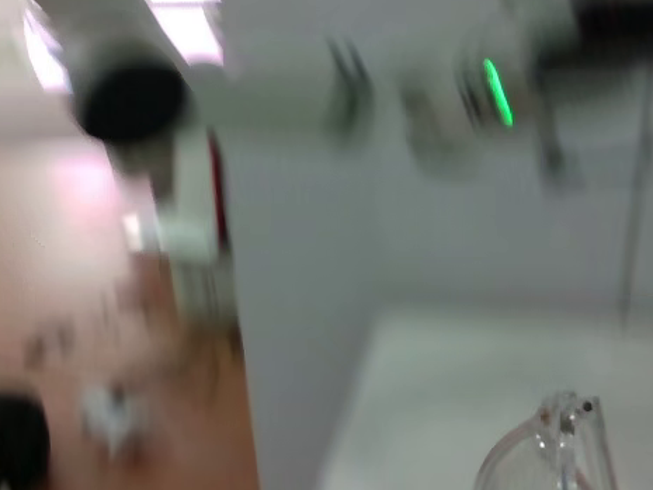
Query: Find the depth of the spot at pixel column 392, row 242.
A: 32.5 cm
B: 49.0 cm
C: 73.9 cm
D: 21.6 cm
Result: C
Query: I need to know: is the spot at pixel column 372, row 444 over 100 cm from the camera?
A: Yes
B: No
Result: B
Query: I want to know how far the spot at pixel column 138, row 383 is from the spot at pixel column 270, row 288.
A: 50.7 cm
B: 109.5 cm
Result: B
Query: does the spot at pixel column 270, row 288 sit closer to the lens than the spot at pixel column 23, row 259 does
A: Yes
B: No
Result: A
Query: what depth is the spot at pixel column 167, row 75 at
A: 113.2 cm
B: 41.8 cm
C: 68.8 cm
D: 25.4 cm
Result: B
